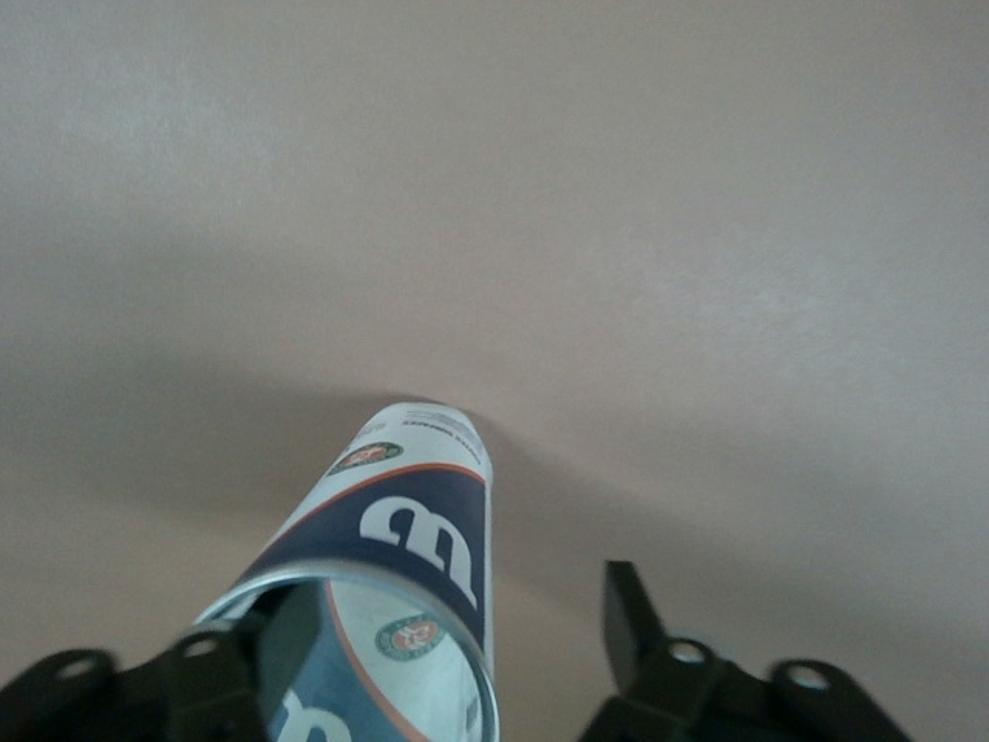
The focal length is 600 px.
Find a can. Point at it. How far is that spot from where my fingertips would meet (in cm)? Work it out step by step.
Where the fingertips would meet: pixel (461, 604), depth ≈ 16.4 cm
Can: pixel (390, 532), depth ≈ 14.2 cm
Forward = object depth - fingertip depth = 14.2 - 16.4 = -2.2 cm
Right of the fingertips ≈ -1.6 cm
Down from the fingertips ≈ -2.6 cm
Total distance = sqrt(forward^2 + right^2 + down^2) = sqrt((-2.2)^2 + (-1.6)^2 + (-2.6)^2) = 3.8 cm
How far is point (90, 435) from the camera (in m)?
0.32
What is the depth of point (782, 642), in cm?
35.9
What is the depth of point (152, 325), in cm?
31.6
